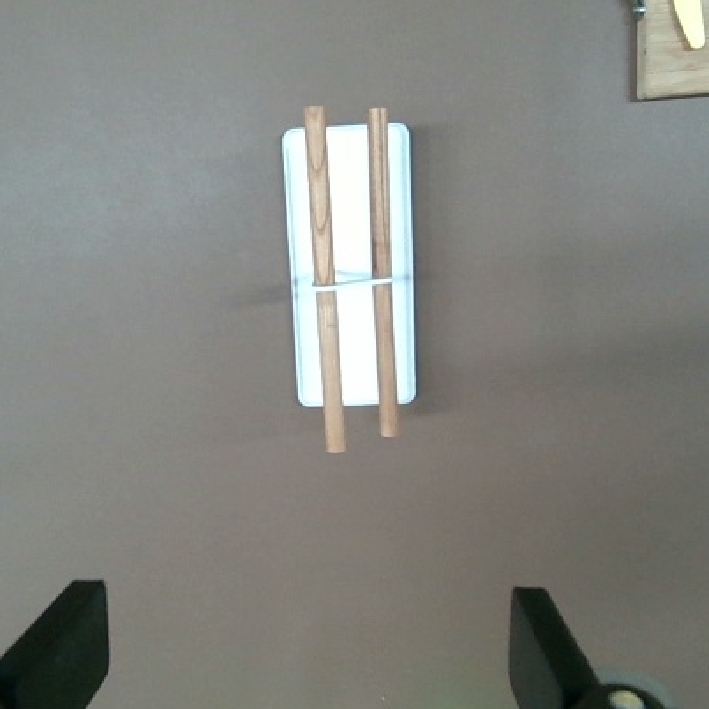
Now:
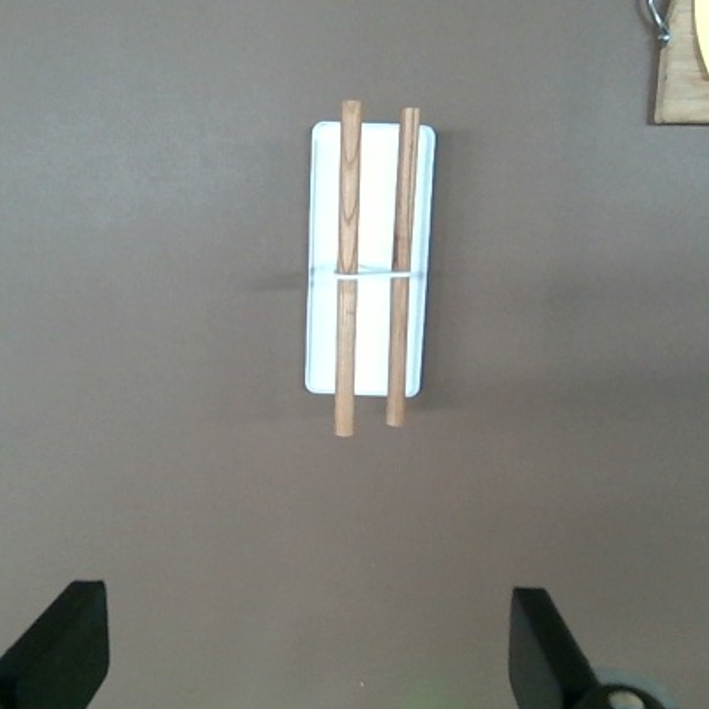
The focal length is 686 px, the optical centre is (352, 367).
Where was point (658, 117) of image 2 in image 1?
[640, 93]
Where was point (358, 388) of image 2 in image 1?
[348, 400]
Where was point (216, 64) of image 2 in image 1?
[178, 79]
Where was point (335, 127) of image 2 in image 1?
[302, 134]
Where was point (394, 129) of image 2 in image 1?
[362, 131]
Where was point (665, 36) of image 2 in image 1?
[641, 8]
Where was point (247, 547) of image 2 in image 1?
[254, 568]
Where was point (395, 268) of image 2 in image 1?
[376, 275]
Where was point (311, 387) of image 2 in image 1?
[303, 400]
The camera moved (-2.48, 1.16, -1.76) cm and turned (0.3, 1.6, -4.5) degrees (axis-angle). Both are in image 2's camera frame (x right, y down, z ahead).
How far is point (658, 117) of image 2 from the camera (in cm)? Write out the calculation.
Same point in image 1: (640, 93)
Lens distortion: small
With the camera's turn undone = (640, 93) rotated by (-0.3, -1.6, 4.5) degrees = (637, 123)
Parallax in x = 637 - 658 = -21 px
Pixels from centre = 637 - 352 = 285 px
Depth = (focal length · move right - pixels from centre · move ahead) / parallax = (686 · (-2.48) - 285 · (-1.76)) / (-21) = (-1701.28 - (-501.6)) / (-21) = -1199.68 / (-21) = 57.1 cm
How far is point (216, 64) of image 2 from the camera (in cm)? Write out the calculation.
Same point in image 1: (178, 79)
Lens distortion: small
With the camera's turn undone = (178, 79) rotated by (-0.3, -1.6, 4.5) degrees = (181, 68)
Parallax in x = 181 - 216 = -35 px
Pixels from centre = 181 - 352 = -171 px
Depth = (focal length · move right - pixels from centre · move ahead) / parallax = (686 · (-2.48) - (-171) · (-1.76)) / (-35) = (-1701.28 - 300.96) / (-35) = -2002.24 / (-35) = 57.2 cm
